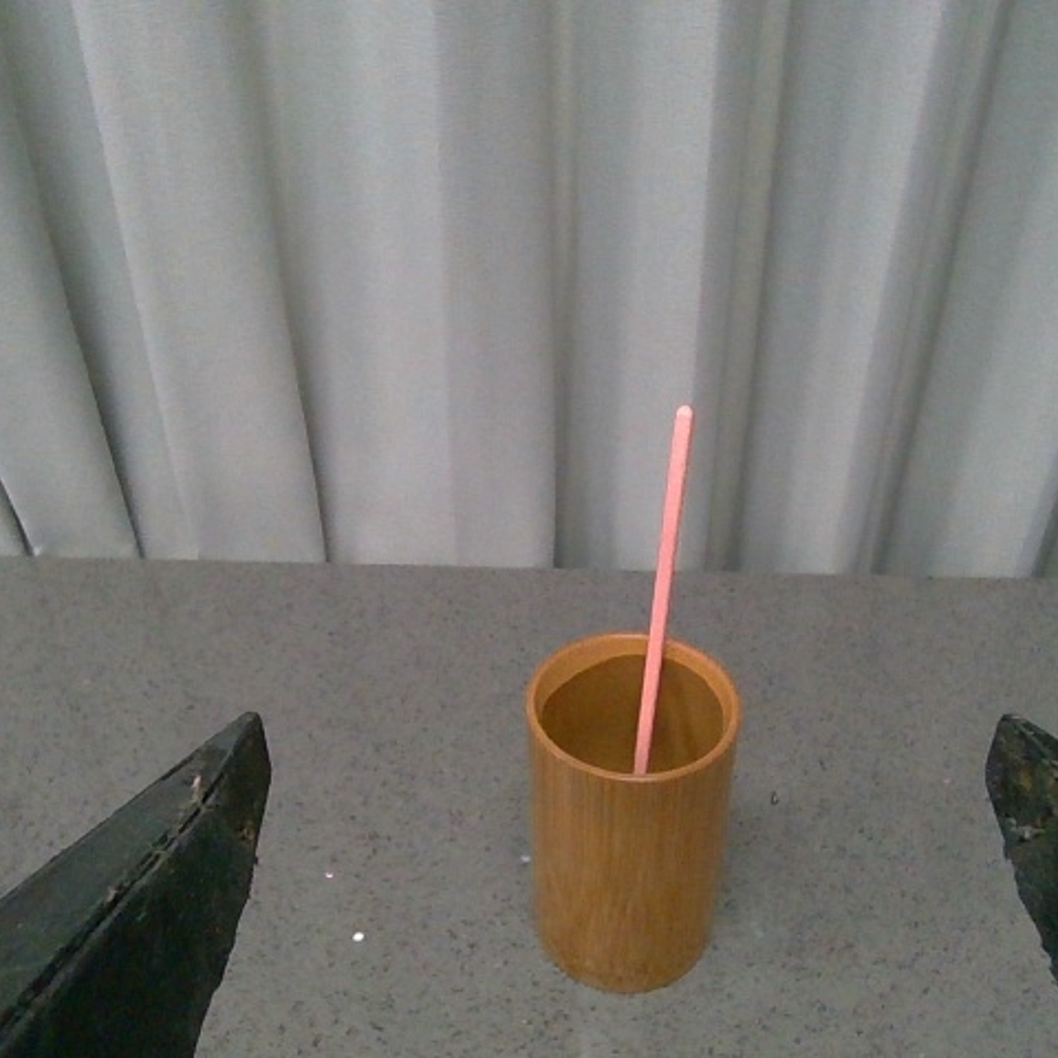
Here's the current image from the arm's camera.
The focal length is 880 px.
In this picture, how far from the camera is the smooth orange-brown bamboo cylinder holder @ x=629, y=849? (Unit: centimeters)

Close to 31.7 cm.

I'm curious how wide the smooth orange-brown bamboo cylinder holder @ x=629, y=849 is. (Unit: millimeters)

I'd say 73 mm.

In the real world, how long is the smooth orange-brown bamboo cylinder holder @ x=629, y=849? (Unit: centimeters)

Around 14.8 cm, longest side.

